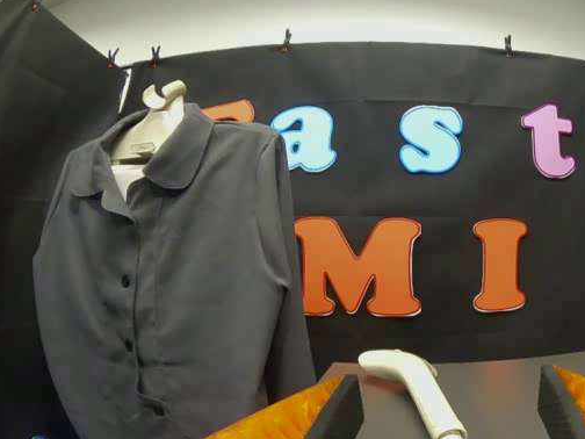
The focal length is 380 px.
Seen from the camera, the dark grey buttoned shirt at (174, 289) lies at a depth of 0.484 m.
Seen from the camera, point (171, 22) lies at a depth of 1.988 m.
Seen from the camera, point (158, 275) lies at a depth of 0.495 m.
Seen from the camera, point (514, 155) lies at a depth of 1.086 m.
